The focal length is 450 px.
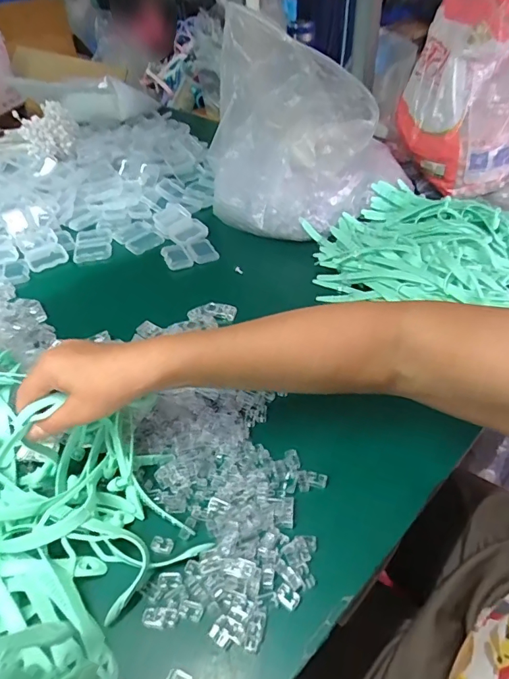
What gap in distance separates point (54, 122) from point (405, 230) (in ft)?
2.416

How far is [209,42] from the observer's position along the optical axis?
107.4 centimetres

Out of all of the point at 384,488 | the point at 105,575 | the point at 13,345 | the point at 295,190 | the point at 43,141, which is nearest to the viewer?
the point at 105,575

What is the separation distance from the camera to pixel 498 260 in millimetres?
590

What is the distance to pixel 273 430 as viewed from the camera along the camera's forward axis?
0.434 m

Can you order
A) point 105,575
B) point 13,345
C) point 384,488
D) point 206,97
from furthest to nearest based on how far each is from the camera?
point 206,97
point 13,345
point 384,488
point 105,575

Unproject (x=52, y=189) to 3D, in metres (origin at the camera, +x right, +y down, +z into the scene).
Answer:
(-0.353, -0.263, 0.790)

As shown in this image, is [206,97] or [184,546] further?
[206,97]

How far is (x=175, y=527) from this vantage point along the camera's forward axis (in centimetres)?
37.7

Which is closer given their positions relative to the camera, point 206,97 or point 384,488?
point 384,488

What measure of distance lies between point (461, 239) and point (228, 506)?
45.7 cm

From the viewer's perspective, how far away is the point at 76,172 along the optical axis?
854 millimetres

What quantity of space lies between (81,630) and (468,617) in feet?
1.150

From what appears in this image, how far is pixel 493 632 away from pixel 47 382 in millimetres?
415

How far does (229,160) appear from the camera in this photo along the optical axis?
721mm

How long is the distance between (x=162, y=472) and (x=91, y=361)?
0.430 ft

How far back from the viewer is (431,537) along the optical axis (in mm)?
548

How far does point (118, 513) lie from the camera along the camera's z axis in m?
0.380

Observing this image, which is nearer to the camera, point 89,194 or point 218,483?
point 218,483

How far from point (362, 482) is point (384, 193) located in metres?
0.477

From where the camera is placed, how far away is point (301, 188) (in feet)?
2.071

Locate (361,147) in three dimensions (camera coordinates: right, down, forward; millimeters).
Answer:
(151, -270, 627)

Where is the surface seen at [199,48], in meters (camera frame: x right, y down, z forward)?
(-0.138, -0.735, 1.131)
